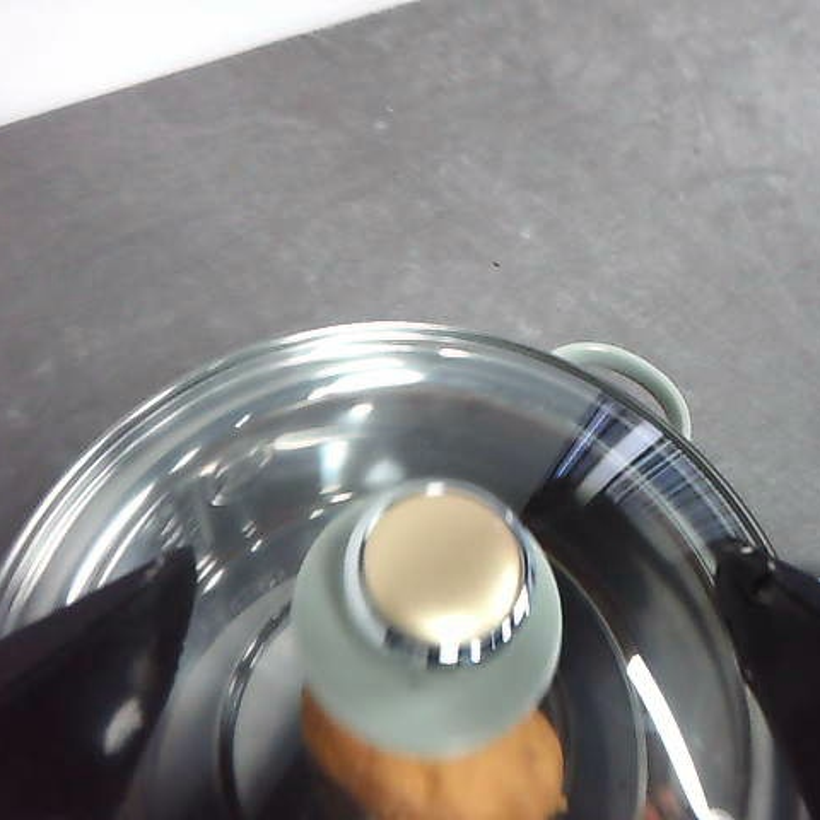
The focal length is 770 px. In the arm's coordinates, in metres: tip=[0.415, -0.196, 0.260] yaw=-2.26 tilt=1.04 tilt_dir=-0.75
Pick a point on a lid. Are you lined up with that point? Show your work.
Lid: pixel (279, 443)
Spot straight below the gripper: (429, 713)
Error right in the picture ≈ -0.053 m
Error up in the picture ≈ 0.102 m
Picture right, in the arm's axes = (cos(yaw), sin(yaw)) = (cos(-2.26), sin(-2.26)) = (-0.636, -0.772)
Picture up, in the arm's axes = (-sin(yaw), cos(yaw)) = (0.772, -0.636)
Move = error right × picture right + error up × picture up = -0.053 × (-0.636, -0.772) + 0.102 × (0.772, -0.636) = (0.112, -0.024) m
Goal = tip + move = (0.415, -0.196) + (0.112, -0.024) = (0.527, -0.220) m
Distance to move = √(0.112² + (-0.024)²) = 0.115 m
Lined up (within 0.02 m)? 0.115 ≥ 0.02, so no
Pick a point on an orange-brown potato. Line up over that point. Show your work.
Orange-brown potato: pixel (506, 781)
Spot straight below the gripper: (429, 713)
Error right in the picture ≈ 0.028 m
Error up in the picture ≈ 0.000 m
Picture right, in the arm's axes = (cos(yaw), sin(yaw)) = (cos(-2.26), sin(-2.26)) = (-0.636, -0.772)
Picture up, in the arm's axes = (-sin(yaw), cos(yaw)) = (0.772, -0.636)
Move = error right × picture right + error up × picture up = 0.028 × (-0.636, -0.772) + 0.000 × (0.772, -0.636) = (-0.018, -0.022) m
Goal = tip + move = (0.415, -0.196) + (-0.018, -0.022) = (0.397, -0.218) m
Distance to move = √((-0.018)² + (-0.022)²) = 0.028 m
Already lined up (within 0.02 m)? 0.028 ≥ 0.02, so no
